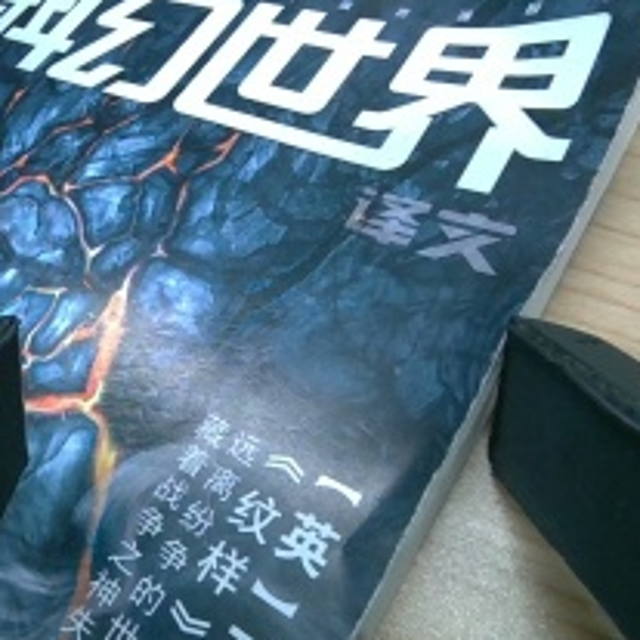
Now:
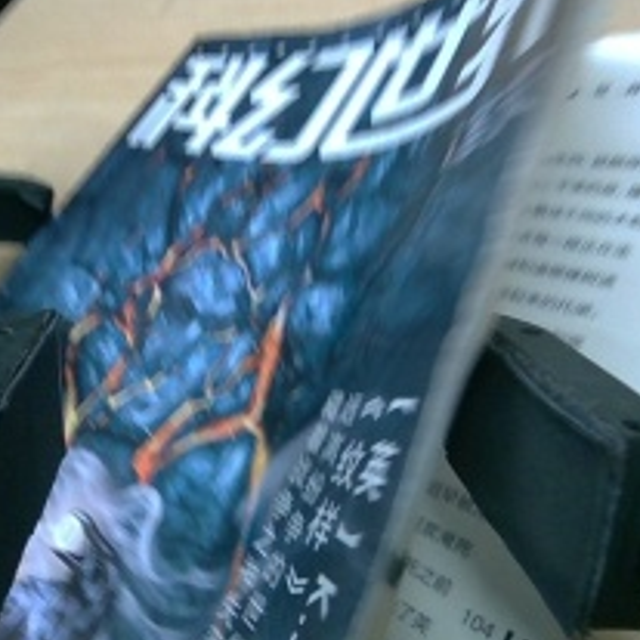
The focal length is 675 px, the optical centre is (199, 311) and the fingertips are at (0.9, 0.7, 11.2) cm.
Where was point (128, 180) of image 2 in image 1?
out of view
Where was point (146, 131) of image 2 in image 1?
out of view
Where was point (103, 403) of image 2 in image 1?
out of view
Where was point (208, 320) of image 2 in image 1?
[29, 267]
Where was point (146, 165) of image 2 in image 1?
out of view
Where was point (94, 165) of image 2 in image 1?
out of view
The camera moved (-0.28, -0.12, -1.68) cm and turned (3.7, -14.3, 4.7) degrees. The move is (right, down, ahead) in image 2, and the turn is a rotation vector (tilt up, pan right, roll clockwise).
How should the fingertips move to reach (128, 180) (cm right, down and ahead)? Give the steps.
In image 1: out of view, so can't triangulate
Estimated depth ≈ 21.8 cm
Right of the camera = (x − centre x) × depth ÷ focal length = (128 − 199) × 21.8 ÷ 675 = -2.3 cm
Down from the camera = (y − centre y) × depth ÷ focal length = (180 − 311) × 21.8 ÷ 675 = -4.2 cm
Offset = (right, down, depth) − fingertips = (-2.3, -4.2, 21.8) − (0.9, 0.7, 11.2) = (-3.2, -4.9, 10.6) cm
Would closing now pinch that exact spot? no
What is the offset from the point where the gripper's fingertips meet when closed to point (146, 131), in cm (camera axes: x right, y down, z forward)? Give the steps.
In image 1: out of view, so can't triangulate
Estimated depth ≈ 23.0 cm
Right of the camera = (x − centre x) × depth ÷ focal length = (146 − 199) × 23.0 ÷ 675 = -1.8 cm
Down from the camera = (y − centre y) × depth ÷ focal length = (131 − 311) × 23.0 ÷ 675 = -6.1 cm
Offset = (right, down, depth) − fingertips = (-1.8, -6.1, 23.0) − (0.9, 0.7, 11.2) = (-2.7, -6.8, 11.8) cm
Would closing now pinch that exact spot? no
